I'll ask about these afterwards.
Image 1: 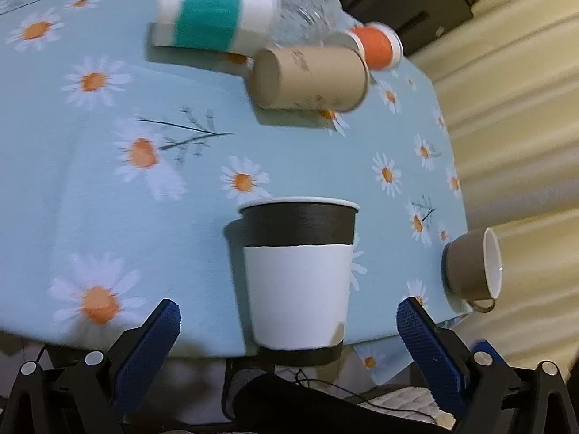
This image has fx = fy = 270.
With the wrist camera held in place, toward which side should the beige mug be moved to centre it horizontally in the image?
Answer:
Left.
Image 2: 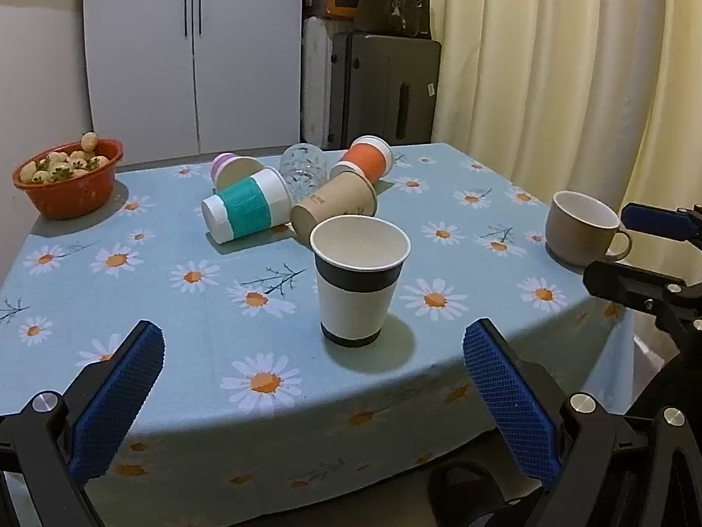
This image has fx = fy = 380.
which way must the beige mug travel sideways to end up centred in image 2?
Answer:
Left.
